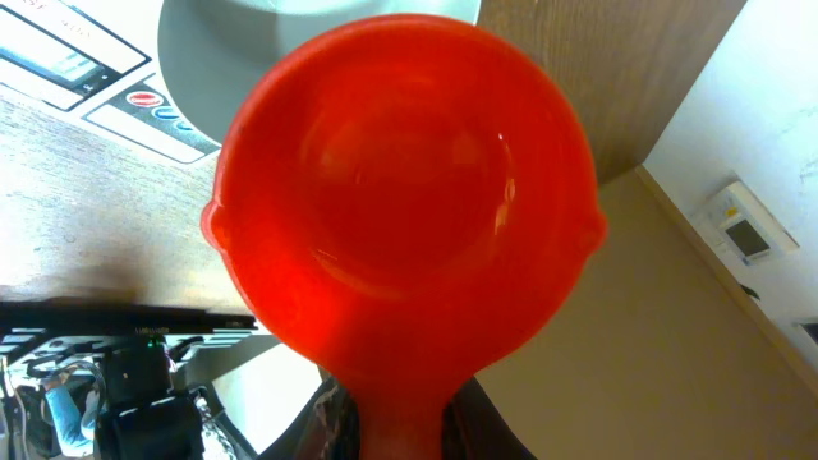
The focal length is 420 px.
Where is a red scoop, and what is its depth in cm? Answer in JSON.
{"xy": [404, 222], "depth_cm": 8.9}
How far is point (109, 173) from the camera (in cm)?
26.7
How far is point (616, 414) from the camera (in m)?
0.70
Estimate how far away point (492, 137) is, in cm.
8.1
